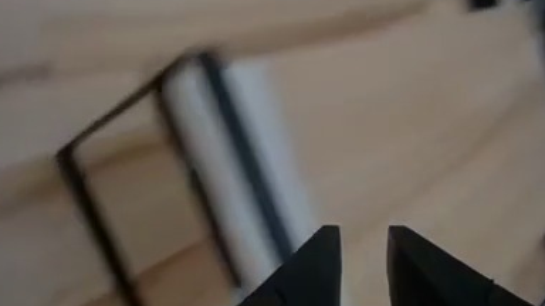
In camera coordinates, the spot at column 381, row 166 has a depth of 26.1 cm.
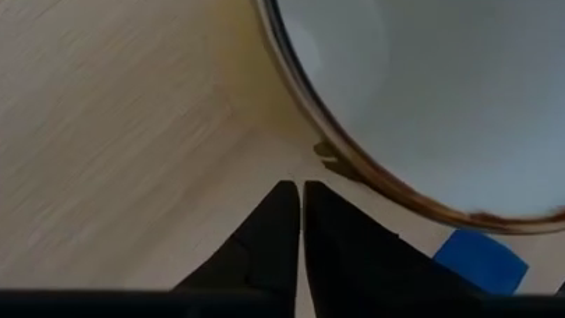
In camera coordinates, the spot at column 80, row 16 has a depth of 15.9 cm.
